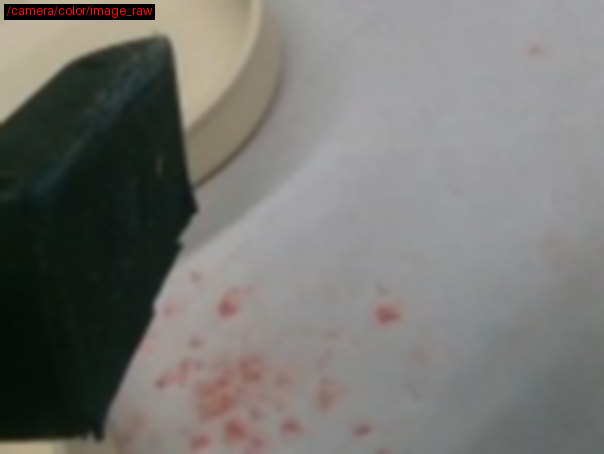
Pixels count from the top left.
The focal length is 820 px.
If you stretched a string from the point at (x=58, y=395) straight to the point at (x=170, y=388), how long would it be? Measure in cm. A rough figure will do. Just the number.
8
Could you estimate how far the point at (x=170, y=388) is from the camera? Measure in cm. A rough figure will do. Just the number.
16
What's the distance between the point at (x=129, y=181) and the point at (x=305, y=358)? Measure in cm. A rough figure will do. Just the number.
7
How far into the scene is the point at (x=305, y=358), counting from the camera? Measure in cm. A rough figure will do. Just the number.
16
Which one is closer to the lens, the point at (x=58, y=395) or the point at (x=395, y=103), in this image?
point at (x=58, y=395)
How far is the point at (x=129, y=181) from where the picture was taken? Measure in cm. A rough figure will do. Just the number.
9
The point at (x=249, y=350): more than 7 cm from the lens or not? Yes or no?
yes
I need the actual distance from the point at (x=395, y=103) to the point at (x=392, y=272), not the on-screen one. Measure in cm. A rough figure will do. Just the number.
4
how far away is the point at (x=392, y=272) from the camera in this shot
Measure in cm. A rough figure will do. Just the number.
16
